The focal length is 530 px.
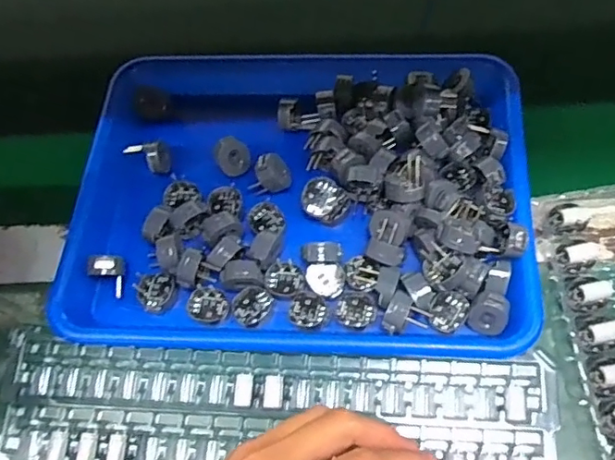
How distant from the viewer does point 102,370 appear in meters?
0.367

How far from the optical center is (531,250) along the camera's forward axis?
0.345m

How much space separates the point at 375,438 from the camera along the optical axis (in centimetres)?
25.1

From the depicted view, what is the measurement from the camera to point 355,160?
38.7cm

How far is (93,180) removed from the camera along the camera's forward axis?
0.412m

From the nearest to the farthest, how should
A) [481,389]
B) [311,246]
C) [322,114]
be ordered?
[481,389]
[311,246]
[322,114]

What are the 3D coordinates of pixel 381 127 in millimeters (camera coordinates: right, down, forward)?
(57, -78, 405)

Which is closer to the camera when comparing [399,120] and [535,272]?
[535,272]

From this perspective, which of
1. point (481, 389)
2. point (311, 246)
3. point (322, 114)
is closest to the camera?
point (481, 389)

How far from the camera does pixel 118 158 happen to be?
423 millimetres

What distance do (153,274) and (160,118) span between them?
0.139 m

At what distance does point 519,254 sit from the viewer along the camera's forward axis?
34.0 cm

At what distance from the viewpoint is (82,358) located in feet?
1.219

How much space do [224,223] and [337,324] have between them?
10.8cm

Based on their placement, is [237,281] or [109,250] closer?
[237,281]

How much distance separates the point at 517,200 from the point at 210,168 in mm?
234

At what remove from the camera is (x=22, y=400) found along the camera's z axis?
35.9 cm

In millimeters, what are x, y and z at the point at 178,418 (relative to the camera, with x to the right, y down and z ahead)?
(-86, 126, 348)

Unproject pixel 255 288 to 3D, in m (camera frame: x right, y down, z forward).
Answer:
(-0.036, 0.041, 0.368)

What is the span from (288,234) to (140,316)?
0.119m

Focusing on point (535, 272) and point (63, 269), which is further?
point (63, 269)

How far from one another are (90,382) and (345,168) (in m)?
0.231

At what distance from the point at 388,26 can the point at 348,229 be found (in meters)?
0.835
